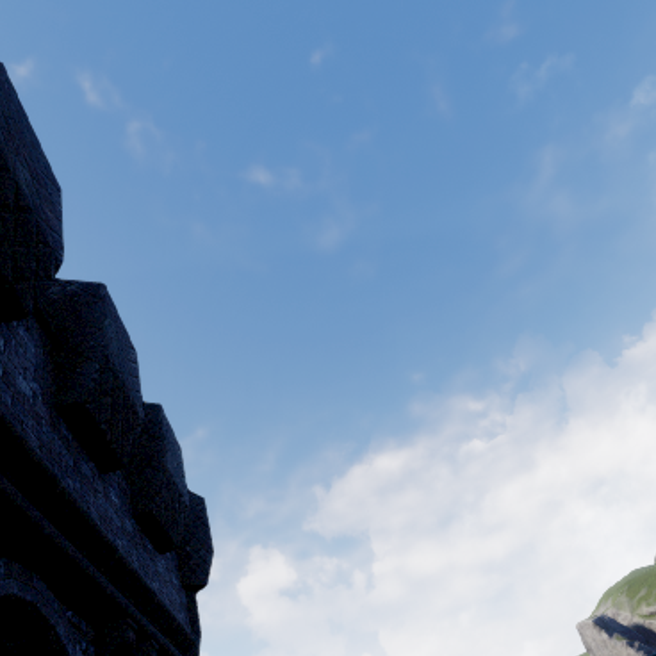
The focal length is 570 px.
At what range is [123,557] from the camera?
6.75 meters

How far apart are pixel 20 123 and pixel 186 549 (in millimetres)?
7544

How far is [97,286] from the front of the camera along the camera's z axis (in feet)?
23.6

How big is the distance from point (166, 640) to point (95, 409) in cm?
412

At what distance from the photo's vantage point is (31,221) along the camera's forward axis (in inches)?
202

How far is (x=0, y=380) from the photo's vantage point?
4933 mm

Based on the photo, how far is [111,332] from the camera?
22.6 feet

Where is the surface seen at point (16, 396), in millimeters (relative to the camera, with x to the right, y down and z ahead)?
(-2564, 609, 5161)

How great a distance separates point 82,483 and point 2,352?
1.81 meters

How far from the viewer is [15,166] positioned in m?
4.93

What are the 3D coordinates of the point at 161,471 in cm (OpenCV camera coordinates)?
(-226, 205, 825)

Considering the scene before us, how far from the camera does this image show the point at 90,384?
619cm

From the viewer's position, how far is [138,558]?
7.57 meters

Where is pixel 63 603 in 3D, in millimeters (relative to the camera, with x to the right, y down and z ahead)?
(-2682, 2888, 6164)

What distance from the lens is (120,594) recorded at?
674cm

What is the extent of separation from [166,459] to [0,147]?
4899 millimetres
